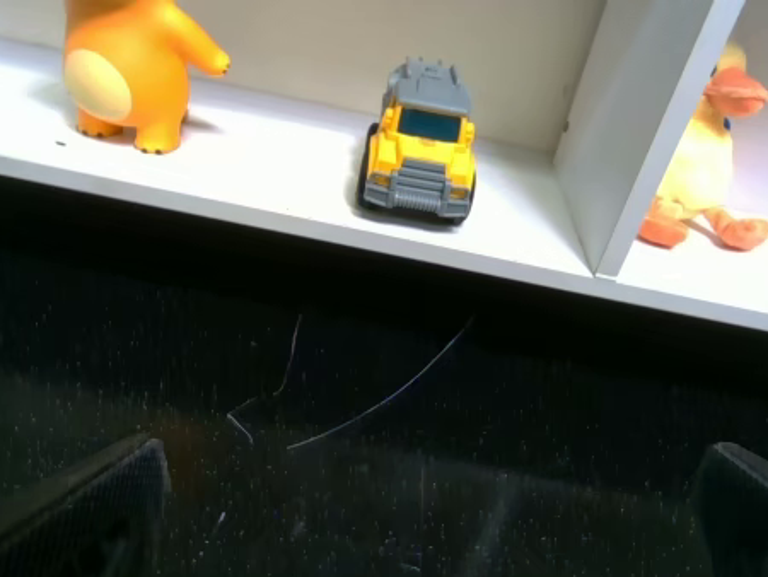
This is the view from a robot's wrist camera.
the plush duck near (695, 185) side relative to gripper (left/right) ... right
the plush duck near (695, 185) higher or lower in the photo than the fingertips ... higher
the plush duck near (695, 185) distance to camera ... 0.353 m
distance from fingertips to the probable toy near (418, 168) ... 0.221 m
